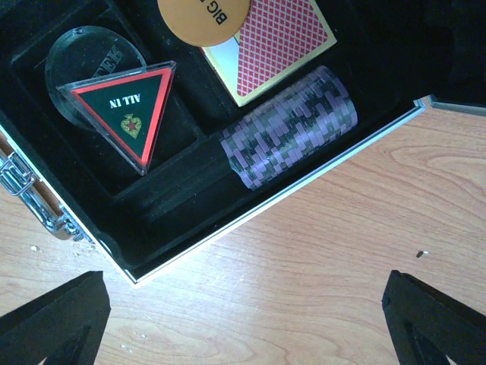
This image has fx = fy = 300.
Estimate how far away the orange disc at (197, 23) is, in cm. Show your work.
Physical size ≈ 4.1 cm
Endpoints: (166, 23), (242, 23)
Size in the image = 242 − 166 = 76 px
Depth = focal length × physical size / size in the image = 300 × 4.1 / 76 = 16.2 cm
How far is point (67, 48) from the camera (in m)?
0.18
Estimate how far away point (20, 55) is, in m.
0.17
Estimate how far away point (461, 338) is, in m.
0.06
